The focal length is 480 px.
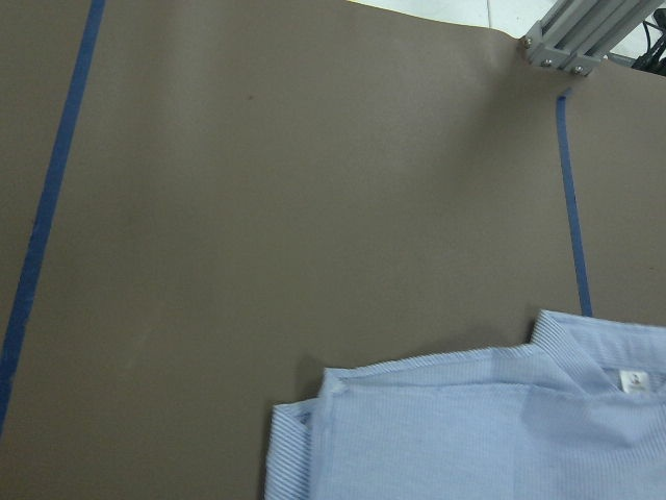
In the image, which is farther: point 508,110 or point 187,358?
point 508,110

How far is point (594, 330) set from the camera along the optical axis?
37.2 cm

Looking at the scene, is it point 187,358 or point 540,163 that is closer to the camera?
point 187,358

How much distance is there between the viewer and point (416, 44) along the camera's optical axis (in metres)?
0.428

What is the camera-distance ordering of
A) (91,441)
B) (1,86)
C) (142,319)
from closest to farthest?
(91,441), (142,319), (1,86)

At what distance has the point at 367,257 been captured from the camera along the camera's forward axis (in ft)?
1.155

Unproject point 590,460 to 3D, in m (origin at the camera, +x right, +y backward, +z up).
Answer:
(0.178, -0.334, -0.144)

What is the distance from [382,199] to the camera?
0.371m

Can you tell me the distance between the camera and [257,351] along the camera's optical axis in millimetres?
313

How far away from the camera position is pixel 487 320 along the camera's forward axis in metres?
0.358

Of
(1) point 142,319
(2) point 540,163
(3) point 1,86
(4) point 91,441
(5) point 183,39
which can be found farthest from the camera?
(2) point 540,163

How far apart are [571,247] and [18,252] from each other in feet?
1.322

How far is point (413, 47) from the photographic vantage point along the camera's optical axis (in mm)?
426

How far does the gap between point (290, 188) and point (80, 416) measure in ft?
0.649

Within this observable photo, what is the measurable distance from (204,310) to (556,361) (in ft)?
0.831

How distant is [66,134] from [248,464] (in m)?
0.247

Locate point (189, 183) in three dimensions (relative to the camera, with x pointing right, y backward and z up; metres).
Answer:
(-0.100, -0.337, 0.048)

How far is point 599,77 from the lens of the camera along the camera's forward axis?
47.0cm

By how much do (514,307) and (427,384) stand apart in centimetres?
9.7

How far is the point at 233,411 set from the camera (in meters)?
0.297

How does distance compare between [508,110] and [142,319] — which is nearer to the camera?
[142,319]

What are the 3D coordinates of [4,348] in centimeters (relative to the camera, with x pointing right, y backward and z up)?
(-19.1, -27.9, -5.5)

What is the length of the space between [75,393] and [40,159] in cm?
15.4
